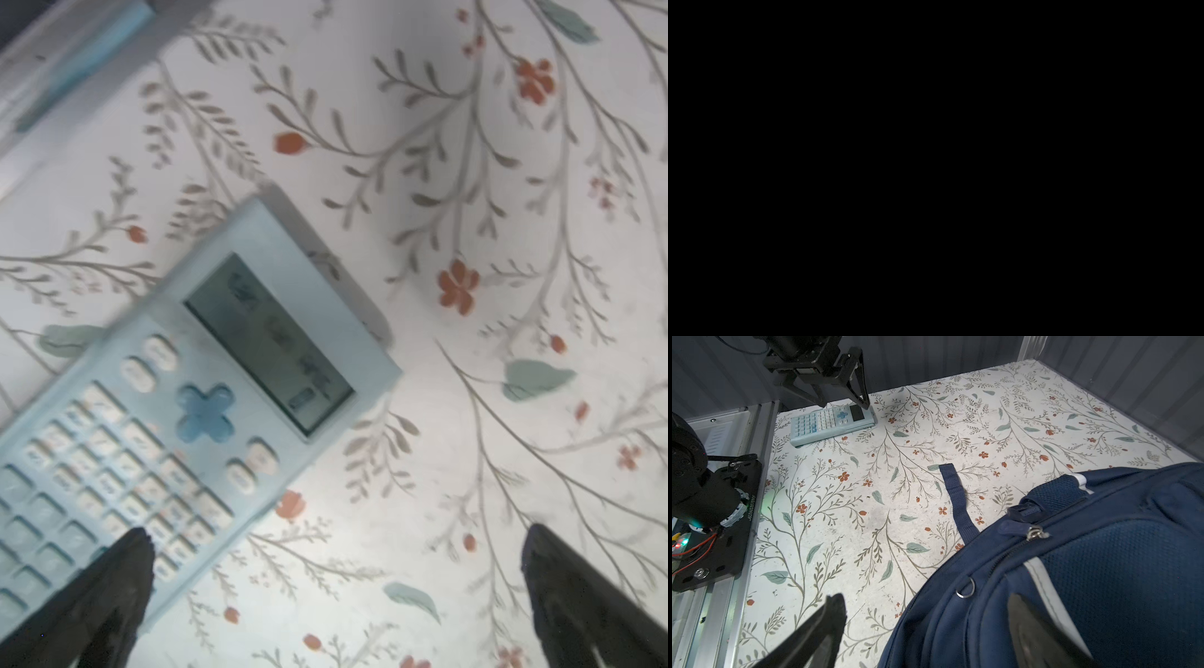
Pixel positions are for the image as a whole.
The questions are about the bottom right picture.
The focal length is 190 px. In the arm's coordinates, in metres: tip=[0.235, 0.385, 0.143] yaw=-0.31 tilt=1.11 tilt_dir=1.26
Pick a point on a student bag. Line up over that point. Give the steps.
Student bag: pixel (1103, 565)
Where the gripper would land: (926, 613)
Error right in the image ≈ 0.107 m
Error up in the image ≈ 0.019 m
Image right, in the arm's axes = (cos(yaw), sin(yaw)) = (cos(-0.31), sin(-0.31)) = (0.952, -0.305)
Image up, in the arm's axes = (-sin(yaw), cos(yaw)) = (0.305, 0.952)
Move = error right × image right + error up × image up = 0.107 × (0.952, -0.305) + 0.019 × (0.305, 0.952) = (0.108, -0.015) m
New position = tip + move = (0.235, 0.385) + (0.108, -0.015) = (0.343, 0.370) m
Length of the move = √(0.108² + (-0.015)²) = 0.109 m
Lined up before moving (within 0.02 m)? 0.109 ≥ 0.02, so no
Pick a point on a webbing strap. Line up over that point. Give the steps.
Webbing strap: pixel (955, 496)
Where the gripper would land: (926, 613)
Error right in the image ≈ 0.044 m
Error up in the image ≈ 0.149 m
Image right, in the arm's axes = (cos(yaw), sin(yaw)) = (cos(-0.31), sin(-0.31)) = (0.952, -0.305)
Image up, in the arm's axes = (-sin(yaw), cos(yaw)) = (0.305, 0.952)
Move = error right × image right + error up × image up = 0.044 × (0.952, -0.305) + 0.149 × (0.305, 0.952) = (0.087, 0.128) m
New position = tip + move = (0.235, 0.385) + (0.087, 0.128) = (0.322, 0.513) m
Length of the move = √(0.087² + 0.128²) = 0.155 m
Lined up before moving (within 0.02 m)? 0.155 ≥ 0.02, so no
